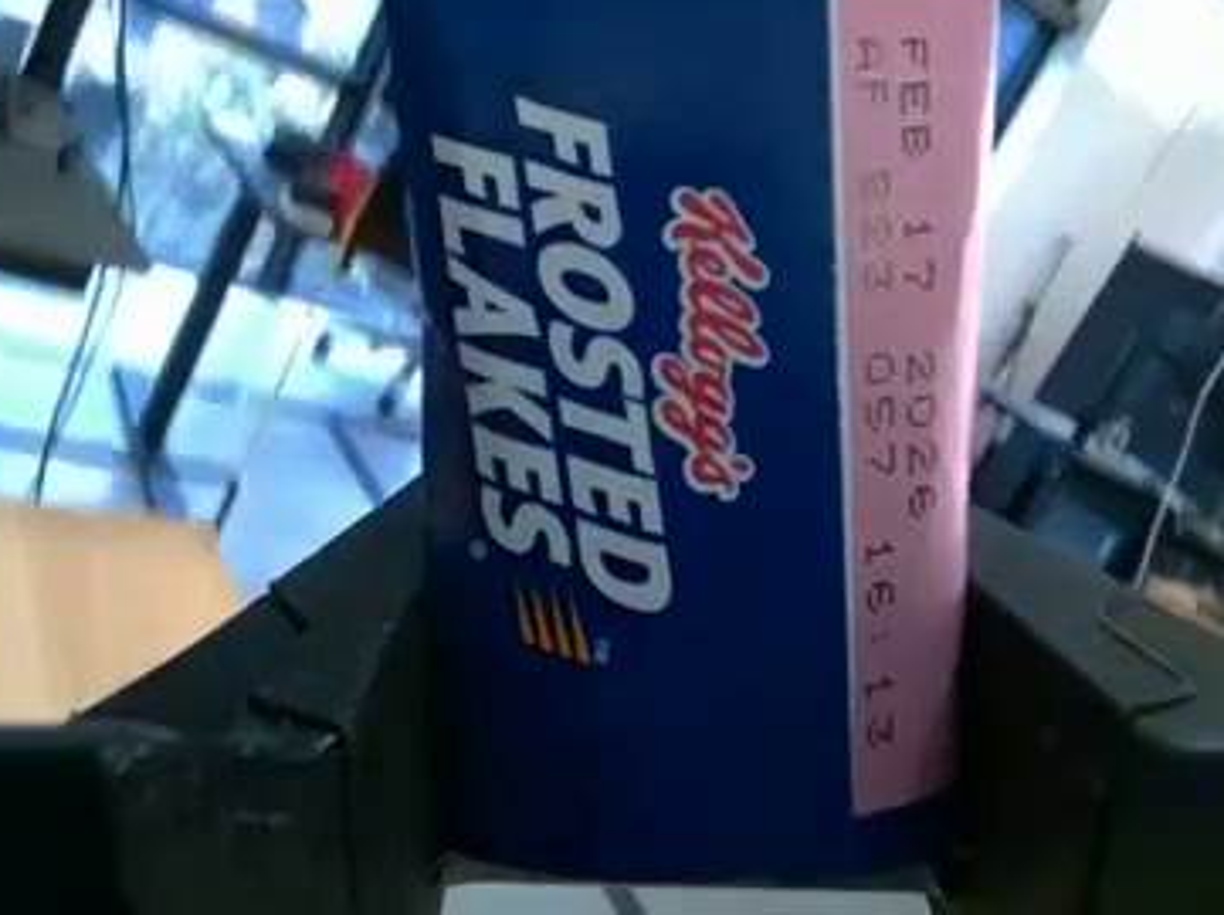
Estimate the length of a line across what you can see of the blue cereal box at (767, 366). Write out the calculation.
Real size: about 3.5 cm
Edges: (432, 366), (971, 366)
Size in pixels = 971 - 432 = 539 px
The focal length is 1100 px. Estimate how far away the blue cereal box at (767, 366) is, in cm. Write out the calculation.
Depth = focal length * real size / size in pixels = 1100 * 3.5 / 539 = 7.1 cm
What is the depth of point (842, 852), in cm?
7.4
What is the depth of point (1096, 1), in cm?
410.1
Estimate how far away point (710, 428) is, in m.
0.071
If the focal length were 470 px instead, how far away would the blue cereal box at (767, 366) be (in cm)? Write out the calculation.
Depth = focal length * real size / size in pixels = 470 * 3.5 / 539 = 3.1 cm
